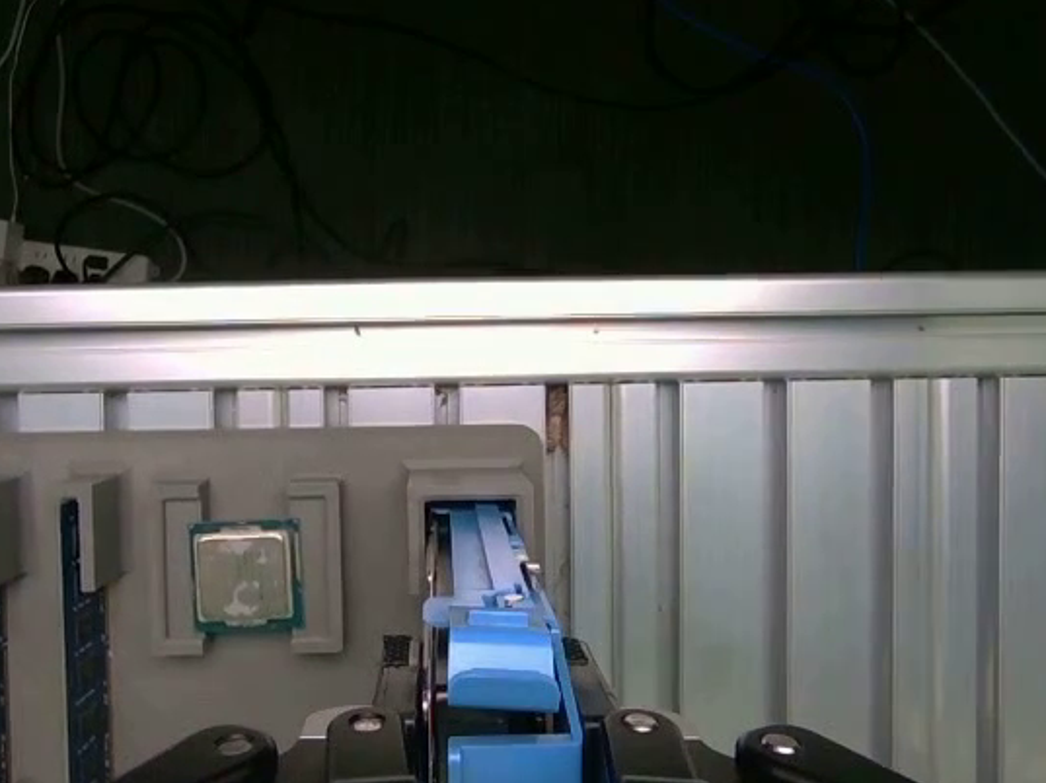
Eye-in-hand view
Q: Suppose a tracker confused the two and placed the disk at the processor chip at pixel 246,579's location. In the image, is its error toward the left or right?
A: left
Q: To stack the processor chip at pixel 246,579 on top of the disk, which way across the picture must the processor chip at pixel 246,579 be moved, left or right?
A: right
Q: Which direction should the processor chip at pixel 246,579 be pushed, toward the camera or away from the camera, so it ends up the same distance from the lens as the disk?
A: toward the camera
Q: In a nearest-first ordering of the disk and the processor chip at pixel 246,579 by distance from the camera, would placing the processor chip at pixel 246,579 second be correct or wrong?
A: correct
Q: To keep the part of the grey fixture tray at pixel 349,460 in the shot while discarding one half, right or left, which half goes?
A: right
